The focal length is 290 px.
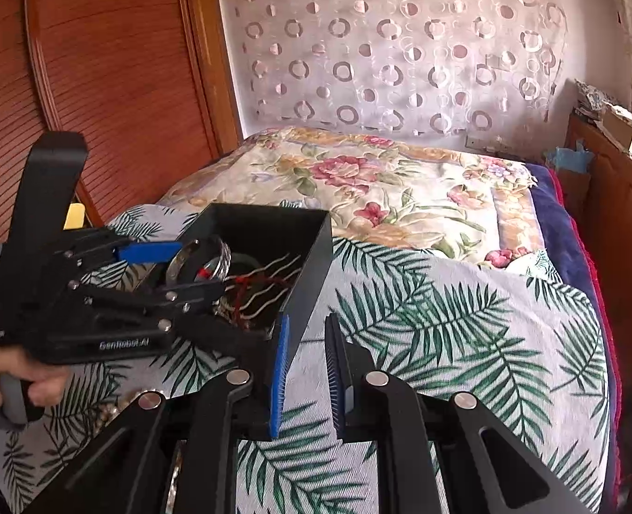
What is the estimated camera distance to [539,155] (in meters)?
1.43

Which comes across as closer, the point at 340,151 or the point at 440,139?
the point at 340,151

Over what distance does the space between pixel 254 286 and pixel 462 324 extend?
7.05 inches

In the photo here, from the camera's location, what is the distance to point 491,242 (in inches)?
26.67

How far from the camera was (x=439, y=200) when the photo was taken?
0.85 m

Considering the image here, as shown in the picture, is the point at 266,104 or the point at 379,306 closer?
the point at 379,306

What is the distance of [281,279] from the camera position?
10.06 inches

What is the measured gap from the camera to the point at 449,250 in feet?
2.20

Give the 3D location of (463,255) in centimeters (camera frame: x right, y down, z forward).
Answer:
(37.1, -0.2, 65.6)

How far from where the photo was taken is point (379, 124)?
181.5 cm

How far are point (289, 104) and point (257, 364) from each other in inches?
86.74

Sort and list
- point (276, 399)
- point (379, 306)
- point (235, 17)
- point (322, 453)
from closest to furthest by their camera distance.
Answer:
point (276, 399) → point (322, 453) → point (379, 306) → point (235, 17)

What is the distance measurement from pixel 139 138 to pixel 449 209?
3.677ft

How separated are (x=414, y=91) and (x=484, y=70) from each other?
0.52 metres

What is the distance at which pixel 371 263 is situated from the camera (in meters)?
0.27

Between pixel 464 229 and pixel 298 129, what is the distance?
0.95 m

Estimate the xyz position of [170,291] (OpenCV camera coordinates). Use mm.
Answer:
(-87, 21, 157)

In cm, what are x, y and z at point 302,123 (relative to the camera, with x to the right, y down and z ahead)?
(-10.1, -101.3, 201.3)

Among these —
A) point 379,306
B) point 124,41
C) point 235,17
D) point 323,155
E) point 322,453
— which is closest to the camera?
point 322,453

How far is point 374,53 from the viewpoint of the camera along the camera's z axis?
1.48 meters

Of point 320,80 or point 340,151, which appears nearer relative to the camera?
point 340,151

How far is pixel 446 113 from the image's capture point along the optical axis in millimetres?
1585

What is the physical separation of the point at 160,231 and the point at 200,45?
1134 millimetres
